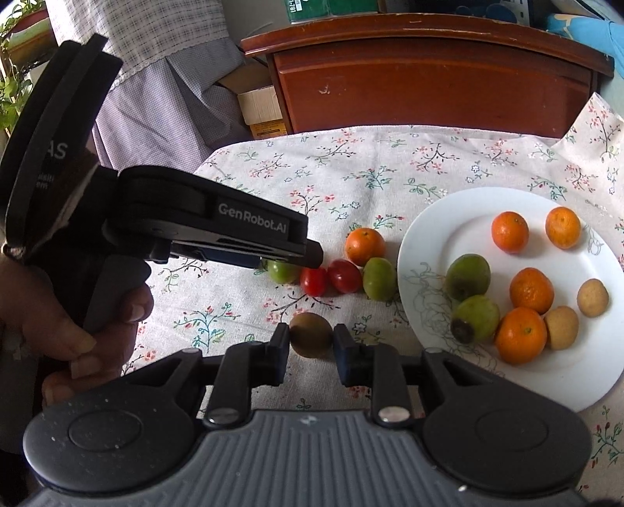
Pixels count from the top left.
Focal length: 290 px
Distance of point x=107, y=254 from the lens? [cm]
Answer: Its depth is about 10.5 centimeters.
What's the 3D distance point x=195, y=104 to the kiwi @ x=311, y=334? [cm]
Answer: The distance is about 53.4 centimeters.
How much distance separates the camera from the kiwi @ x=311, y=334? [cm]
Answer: It's 13.2 centimeters away.
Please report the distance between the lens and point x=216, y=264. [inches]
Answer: The depth is 10.2 inches.
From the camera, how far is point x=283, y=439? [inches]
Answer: Somewhere near 1.9 inches.
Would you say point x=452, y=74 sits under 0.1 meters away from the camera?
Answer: no
